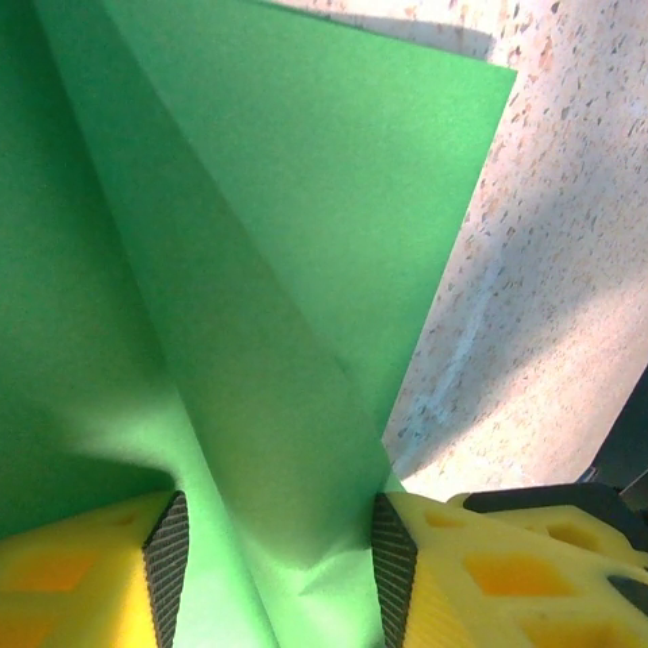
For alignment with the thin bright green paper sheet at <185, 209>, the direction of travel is left.
